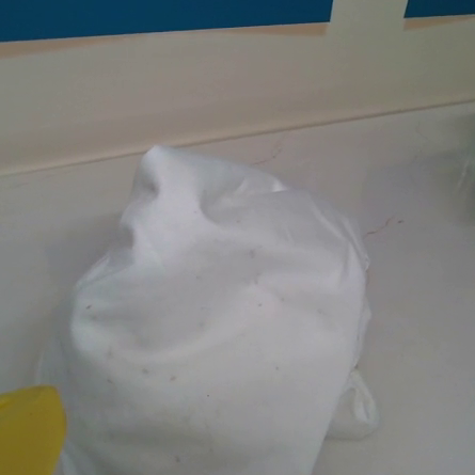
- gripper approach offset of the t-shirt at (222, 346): 11 cm
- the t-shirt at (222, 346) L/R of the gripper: left
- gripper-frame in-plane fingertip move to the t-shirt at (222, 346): left 3 cm, down 7 cm
